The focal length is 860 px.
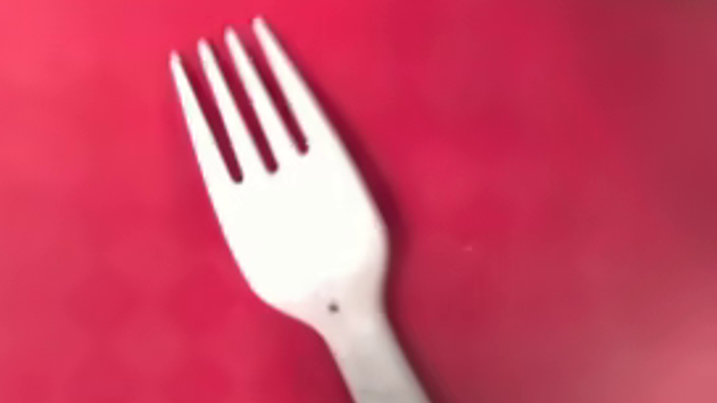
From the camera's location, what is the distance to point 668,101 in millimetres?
166

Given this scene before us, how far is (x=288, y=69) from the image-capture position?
0.151 meters

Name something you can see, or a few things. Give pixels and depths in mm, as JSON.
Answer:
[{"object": "white fork", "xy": [312, 238], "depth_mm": 158}]

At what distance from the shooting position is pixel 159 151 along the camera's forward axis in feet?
0.509

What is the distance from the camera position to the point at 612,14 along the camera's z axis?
0.160 m

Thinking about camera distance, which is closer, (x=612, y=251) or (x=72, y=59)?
(x=72, y=59)

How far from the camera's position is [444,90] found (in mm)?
159

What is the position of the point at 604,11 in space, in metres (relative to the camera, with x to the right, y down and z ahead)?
(0.046, -0.036, 0.160)

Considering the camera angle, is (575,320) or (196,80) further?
(575,320)

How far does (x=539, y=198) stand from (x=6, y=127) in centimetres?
9.9

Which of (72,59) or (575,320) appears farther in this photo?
(575,320)

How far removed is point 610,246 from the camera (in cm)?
17.3

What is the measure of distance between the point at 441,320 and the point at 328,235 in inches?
1.24

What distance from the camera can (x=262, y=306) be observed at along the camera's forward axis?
166 millimetres

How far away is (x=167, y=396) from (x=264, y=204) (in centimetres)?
4.5

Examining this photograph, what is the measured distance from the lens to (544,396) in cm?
18.0

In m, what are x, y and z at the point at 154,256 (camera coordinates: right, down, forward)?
(-0.038, 0.010, 0.160)

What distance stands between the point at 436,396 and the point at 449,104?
2.39 inches
